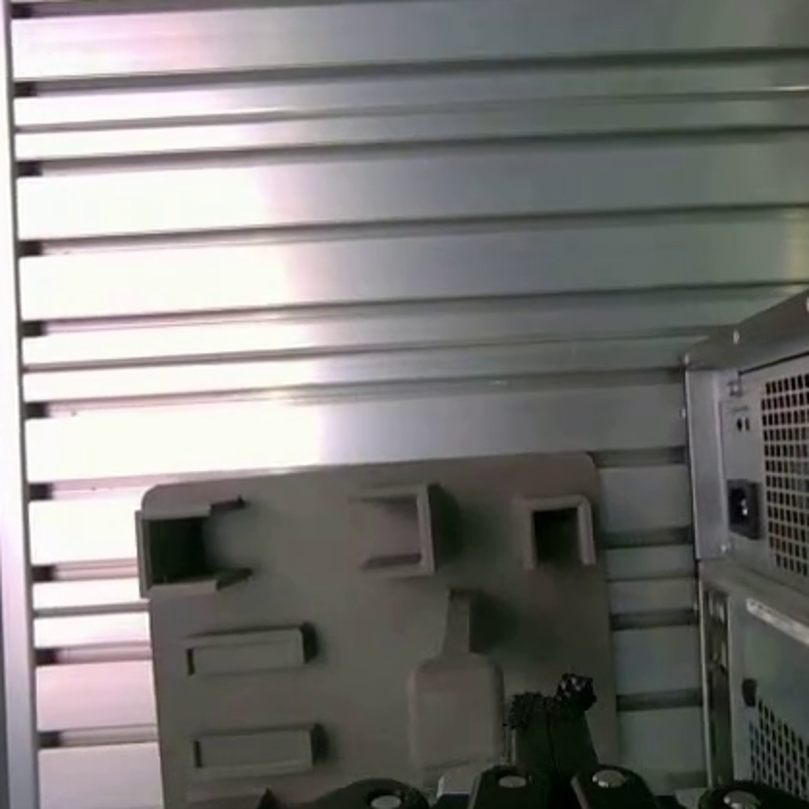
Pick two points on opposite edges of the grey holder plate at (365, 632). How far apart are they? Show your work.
Physical span ~ 21.9 cm
Opposite edges: (152, 675), (611, 627)
Apparent span = sqrt((611 - 152)**2 + (675 - 627)**2) = 462 px
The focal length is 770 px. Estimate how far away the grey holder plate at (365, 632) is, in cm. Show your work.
Distance from the camera = focal length * physical span / apparent span = 770 * 21.9 / 462 = 36.5 cm
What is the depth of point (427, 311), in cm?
37.5
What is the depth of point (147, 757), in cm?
36.5
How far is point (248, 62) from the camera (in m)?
0.376
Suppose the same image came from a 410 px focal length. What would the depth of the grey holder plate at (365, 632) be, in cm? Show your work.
Distance from the camera = focal length * physical span / apparent span = 410 * 21.9 / 462 = 19.4 cm
